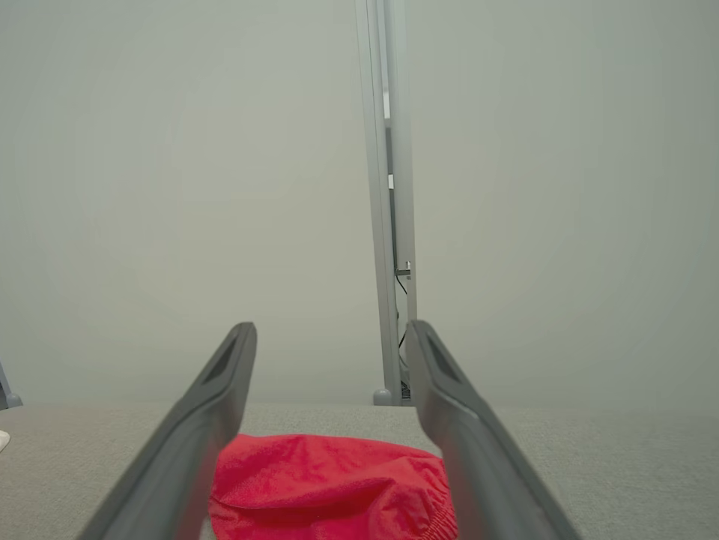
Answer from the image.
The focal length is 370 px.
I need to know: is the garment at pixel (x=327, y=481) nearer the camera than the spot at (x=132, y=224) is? yep
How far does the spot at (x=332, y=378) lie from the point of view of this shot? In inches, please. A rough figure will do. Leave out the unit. 29
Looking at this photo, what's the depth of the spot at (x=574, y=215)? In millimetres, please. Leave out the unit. 623
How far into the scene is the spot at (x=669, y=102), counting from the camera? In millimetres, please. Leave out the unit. 570
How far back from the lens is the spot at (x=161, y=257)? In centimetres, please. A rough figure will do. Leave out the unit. 71
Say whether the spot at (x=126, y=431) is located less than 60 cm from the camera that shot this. yep
